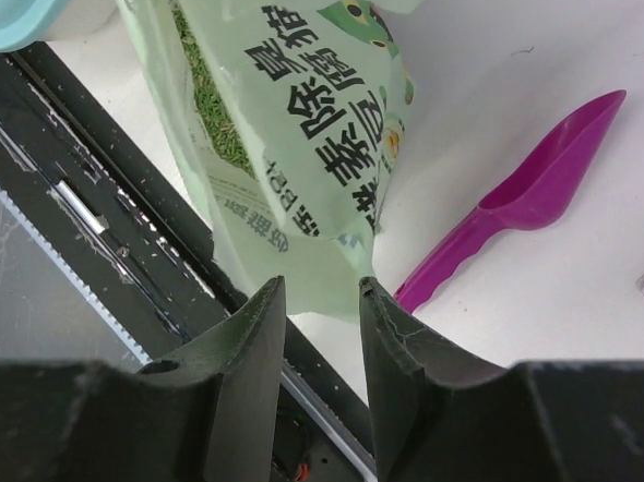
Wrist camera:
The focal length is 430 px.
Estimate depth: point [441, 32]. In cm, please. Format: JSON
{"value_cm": 33.7}
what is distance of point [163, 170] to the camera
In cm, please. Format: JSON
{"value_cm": 42.4}
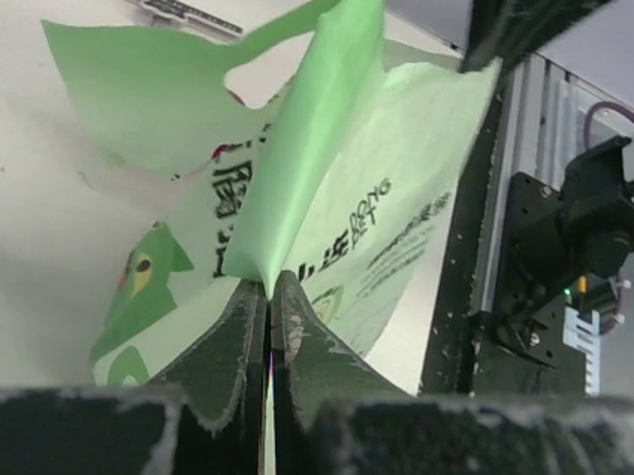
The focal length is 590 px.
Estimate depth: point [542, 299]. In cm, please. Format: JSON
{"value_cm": 54.4}
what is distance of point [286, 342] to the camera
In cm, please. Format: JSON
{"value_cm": 9.7}
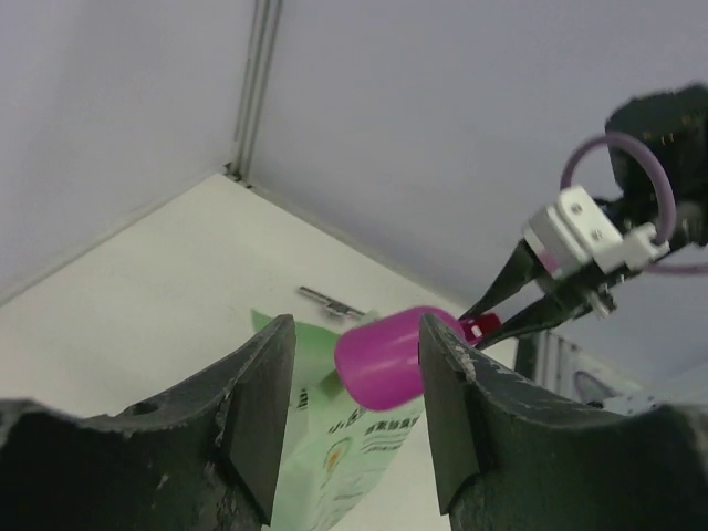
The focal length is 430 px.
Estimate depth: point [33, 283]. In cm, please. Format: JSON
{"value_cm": 58.6}
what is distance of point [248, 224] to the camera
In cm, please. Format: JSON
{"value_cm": 82.0}
